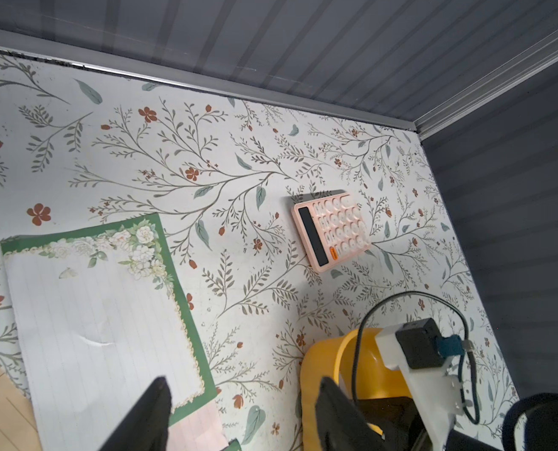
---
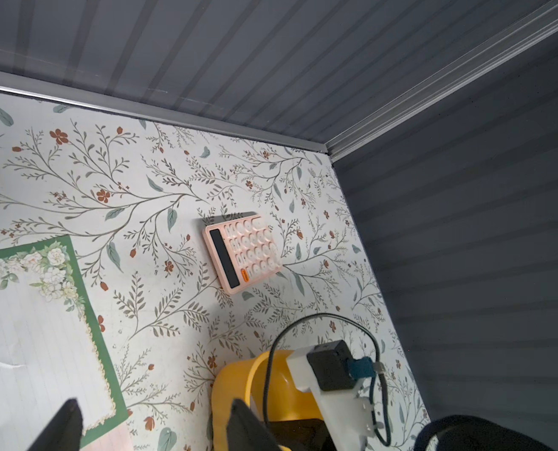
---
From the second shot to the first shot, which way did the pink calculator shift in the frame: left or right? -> Right.
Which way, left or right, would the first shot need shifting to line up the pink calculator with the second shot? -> Left.
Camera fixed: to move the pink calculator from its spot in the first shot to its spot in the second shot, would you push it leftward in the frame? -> Yes.
